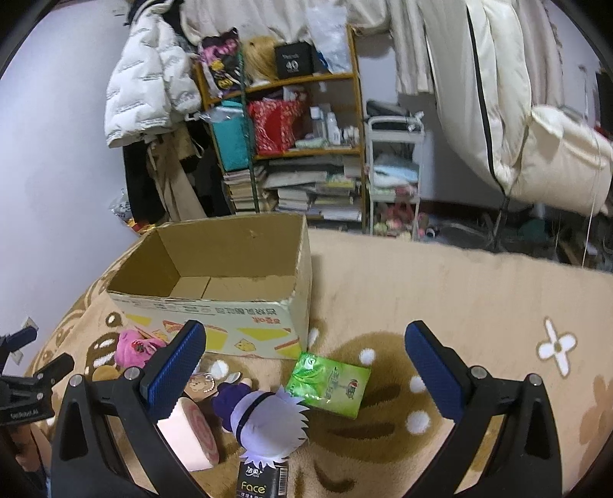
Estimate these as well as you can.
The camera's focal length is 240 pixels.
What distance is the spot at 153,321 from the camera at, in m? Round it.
about 0.24 metres

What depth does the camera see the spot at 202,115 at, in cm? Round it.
about 85 centimetres

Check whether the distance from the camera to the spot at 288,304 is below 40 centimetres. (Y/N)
Y

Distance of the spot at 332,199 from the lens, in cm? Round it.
about 109 centimetres

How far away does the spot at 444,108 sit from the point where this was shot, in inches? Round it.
about 23 inches

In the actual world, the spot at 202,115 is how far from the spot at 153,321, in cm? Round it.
about 97 centimetres

